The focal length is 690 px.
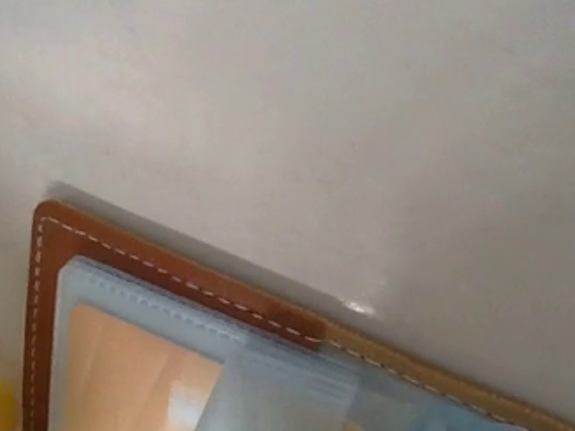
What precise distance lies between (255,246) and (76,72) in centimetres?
4.2

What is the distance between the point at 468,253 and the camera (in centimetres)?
9.1

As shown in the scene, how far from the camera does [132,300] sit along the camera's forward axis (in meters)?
0.110

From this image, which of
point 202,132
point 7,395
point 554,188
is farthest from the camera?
point 7,395

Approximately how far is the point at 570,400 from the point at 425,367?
18 mm

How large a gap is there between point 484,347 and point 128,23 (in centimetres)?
7.0

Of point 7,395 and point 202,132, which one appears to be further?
point 7,395

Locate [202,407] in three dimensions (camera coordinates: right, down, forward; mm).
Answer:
(-14, 31, 107)

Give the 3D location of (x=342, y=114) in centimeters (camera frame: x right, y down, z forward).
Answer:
(0.7, -1.3, 9.5)

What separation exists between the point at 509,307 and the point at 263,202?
0.122 ft

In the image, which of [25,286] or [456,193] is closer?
[456,193]

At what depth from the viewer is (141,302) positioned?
0.358ft

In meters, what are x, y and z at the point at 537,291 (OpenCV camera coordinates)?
(0.031, 0.010, 0.088)

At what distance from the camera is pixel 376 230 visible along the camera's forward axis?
96 millimetres

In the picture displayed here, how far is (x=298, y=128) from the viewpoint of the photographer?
0.321 ft

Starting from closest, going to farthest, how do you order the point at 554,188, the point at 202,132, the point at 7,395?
the point at 554,188, the point at 202,132, the point at 7,395

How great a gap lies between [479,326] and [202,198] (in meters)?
0.045

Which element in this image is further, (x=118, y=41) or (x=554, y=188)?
(x=118, y=41)

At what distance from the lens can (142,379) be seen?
0.366ft

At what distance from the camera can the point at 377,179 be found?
9.4cm

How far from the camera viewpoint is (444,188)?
90mm

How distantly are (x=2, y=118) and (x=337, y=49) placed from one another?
2.63 inches

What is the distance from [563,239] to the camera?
0.279 ft
